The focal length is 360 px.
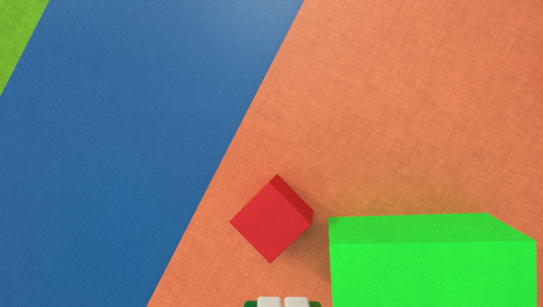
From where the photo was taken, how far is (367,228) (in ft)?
0.701

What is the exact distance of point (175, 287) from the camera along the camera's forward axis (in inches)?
10.46

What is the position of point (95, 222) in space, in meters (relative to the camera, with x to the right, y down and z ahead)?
(-0.132, 0.051, 0.272)

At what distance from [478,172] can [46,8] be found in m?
0.317

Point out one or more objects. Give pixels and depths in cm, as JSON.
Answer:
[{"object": "block", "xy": [273, 219], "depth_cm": 21.4}]

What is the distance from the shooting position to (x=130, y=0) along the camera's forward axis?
0.832ft

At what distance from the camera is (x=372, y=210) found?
240mm

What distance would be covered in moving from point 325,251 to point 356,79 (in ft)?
0.380

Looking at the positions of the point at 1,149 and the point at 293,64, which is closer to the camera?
the point at 293,64

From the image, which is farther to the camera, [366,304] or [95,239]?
[95,239]

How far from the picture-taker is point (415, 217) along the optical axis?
0.753 feet

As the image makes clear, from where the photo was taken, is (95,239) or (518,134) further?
(95,239)

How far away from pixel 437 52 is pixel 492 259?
124mm

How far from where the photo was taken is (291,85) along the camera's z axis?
0.241 metres

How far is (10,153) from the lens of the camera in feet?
0.911

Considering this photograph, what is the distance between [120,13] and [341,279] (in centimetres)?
22.7

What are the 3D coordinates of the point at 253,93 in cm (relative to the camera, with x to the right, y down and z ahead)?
(-1.2, -4.1, 24.7)

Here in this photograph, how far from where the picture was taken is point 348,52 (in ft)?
0.768
